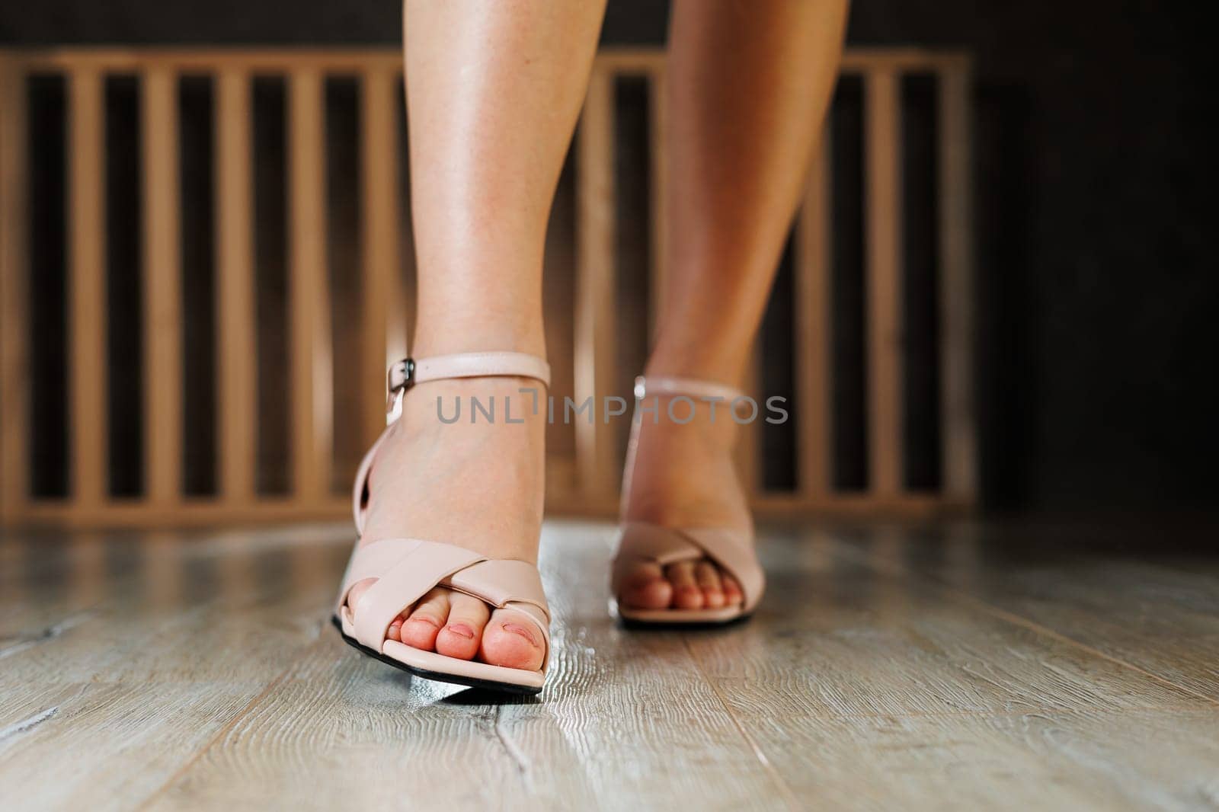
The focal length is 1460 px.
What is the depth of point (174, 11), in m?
2.224
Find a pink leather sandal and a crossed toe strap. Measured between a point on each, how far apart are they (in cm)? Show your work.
Pink leather sandal: at (438, 557), depth ≈ 68.4 cm
Crossed toe strap: at (428, 573), depth ≈ 67.7 cm
Offset across the image ≈ 0.8 cm
Depth offset = 68.4 - 67.7 = 0.7 cm
Total distance = √(offset across the image² + depth offset²) = √(0.8² + 0.7²) = 1.1 cm
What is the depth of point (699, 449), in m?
0.923
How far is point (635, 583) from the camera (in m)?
0.845
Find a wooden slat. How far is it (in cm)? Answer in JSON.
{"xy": [957, 286], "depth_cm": 202.5}
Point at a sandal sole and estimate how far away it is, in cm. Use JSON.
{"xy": [436, 674], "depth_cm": 64.4}
